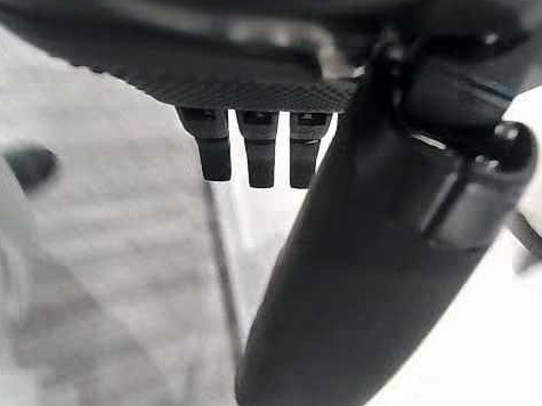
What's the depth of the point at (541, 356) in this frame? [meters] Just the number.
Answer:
0.277
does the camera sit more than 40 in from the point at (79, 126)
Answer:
no
